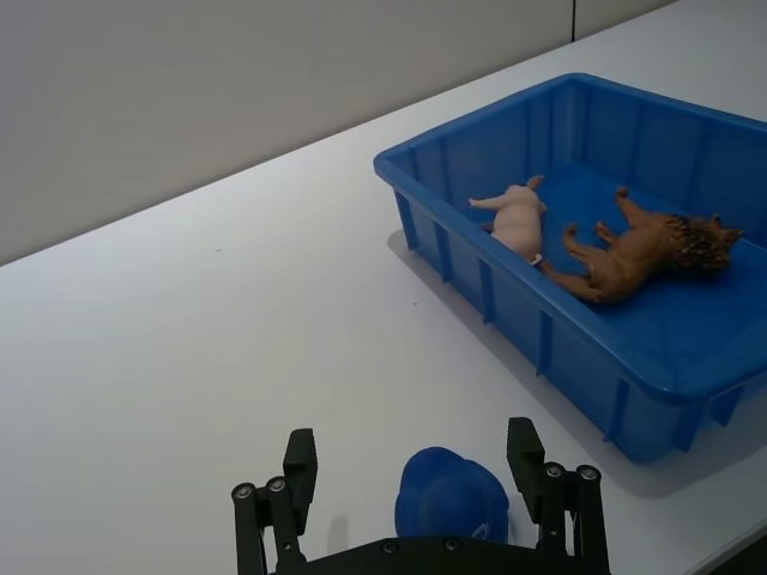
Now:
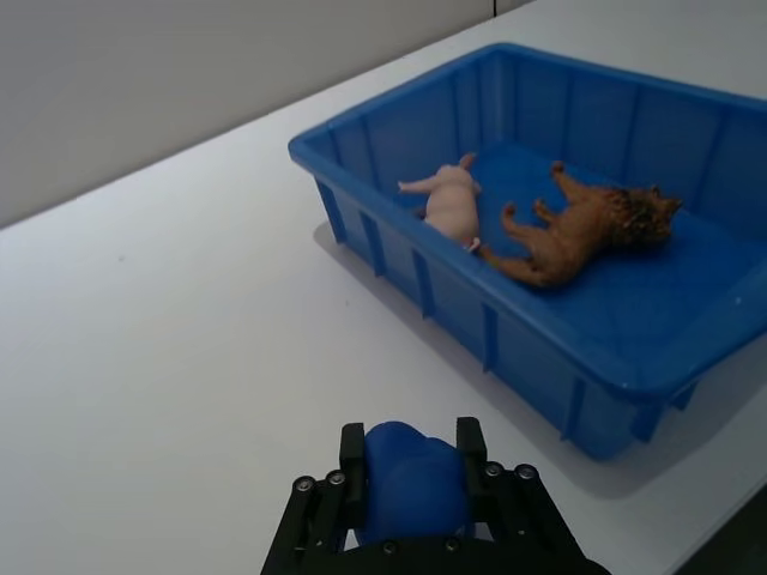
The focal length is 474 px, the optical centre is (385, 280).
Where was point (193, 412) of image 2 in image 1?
[276, 387]
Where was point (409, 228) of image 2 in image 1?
[477, 240]
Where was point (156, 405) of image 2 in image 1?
[245, 378]
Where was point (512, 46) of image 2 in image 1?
[586, 76]
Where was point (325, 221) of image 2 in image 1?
[399, 229]
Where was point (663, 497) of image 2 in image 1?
[698, 502]
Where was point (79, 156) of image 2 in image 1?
[186, 159]
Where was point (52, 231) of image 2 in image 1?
[159, 224]
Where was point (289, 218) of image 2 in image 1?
[366, 225]
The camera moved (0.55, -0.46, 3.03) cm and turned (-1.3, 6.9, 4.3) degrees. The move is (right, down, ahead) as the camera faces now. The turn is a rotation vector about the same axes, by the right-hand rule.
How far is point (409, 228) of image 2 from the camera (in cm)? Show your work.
In image 1: (477, 240)
Lens distortion: small
With the camera's turn undone = (477, 240) rotated by (1.3, -6.9, -4.3) degrees = (415, 225)
Disparity in x = 415 - 409 = 6 px, too small to triangulate
Depth ≈ 19.7 cm
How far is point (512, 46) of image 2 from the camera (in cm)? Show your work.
In image 1: (586, 76)
Lens distortion: small
With the camera's turn undone = (586, 76) rotated by (1.3, -6.9, -4.3) degrees = (508, 60)
Disparity in y = 60 - 46 = 14 px
Pixels from centre = 60 - 280 = -220 px
Depth = (focal length · move down - pixels from centre · move ahead) / disparity = (474 · (-0.46) - (-220) · 3.03) / 14 = (-218.04 - (-666.6)) / 14 = 448.56 / 14 = 32.0 cm
